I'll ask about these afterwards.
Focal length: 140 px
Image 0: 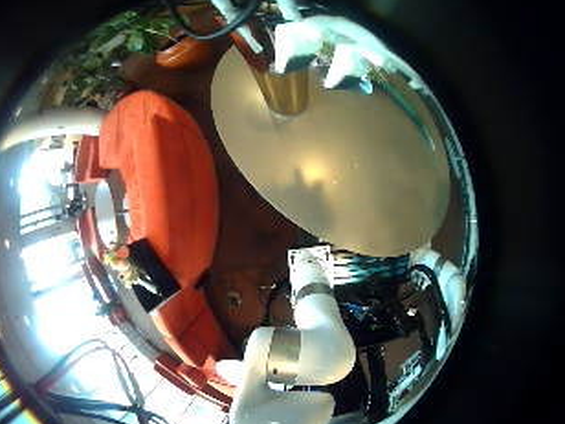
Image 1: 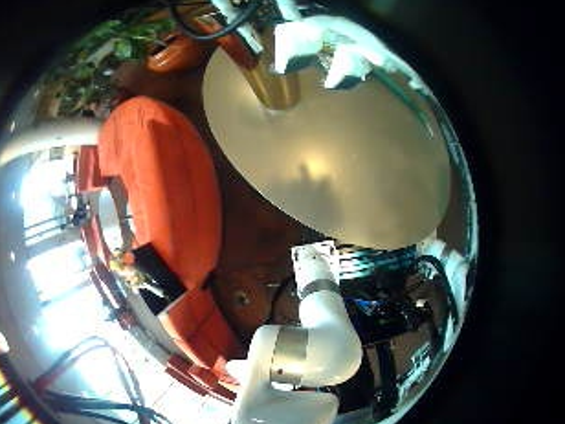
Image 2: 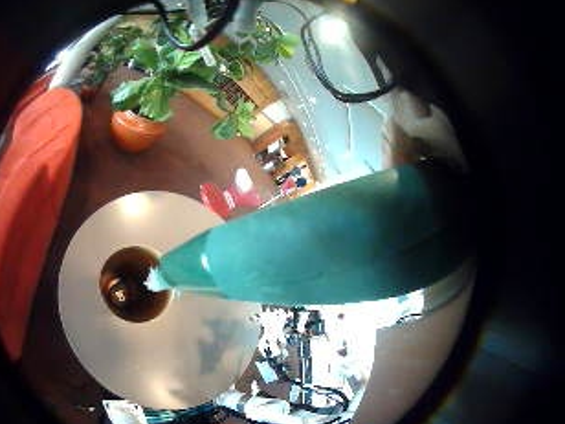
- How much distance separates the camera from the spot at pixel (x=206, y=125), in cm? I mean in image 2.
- 374.9 cm.
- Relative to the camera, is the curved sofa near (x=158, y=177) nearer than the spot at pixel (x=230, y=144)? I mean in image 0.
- No.
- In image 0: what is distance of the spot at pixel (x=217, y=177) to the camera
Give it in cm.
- 104.6 cm.
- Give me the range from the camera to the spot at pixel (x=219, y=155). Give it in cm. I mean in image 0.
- 104.6 cm.
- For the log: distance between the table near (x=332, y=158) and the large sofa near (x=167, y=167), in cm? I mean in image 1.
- 71.6 cm.
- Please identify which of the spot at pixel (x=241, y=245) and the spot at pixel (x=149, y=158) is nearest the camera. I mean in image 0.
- The spot at pixel (x=149, y=158).
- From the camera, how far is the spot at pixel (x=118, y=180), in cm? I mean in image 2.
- 69.3 cm.
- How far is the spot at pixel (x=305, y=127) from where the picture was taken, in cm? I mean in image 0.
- 32.0 cm.
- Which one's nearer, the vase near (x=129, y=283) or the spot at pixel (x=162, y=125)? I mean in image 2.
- The vase near (x=129, y=283).
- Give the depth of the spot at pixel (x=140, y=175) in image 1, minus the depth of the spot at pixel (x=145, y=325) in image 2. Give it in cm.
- 31.4 cm.
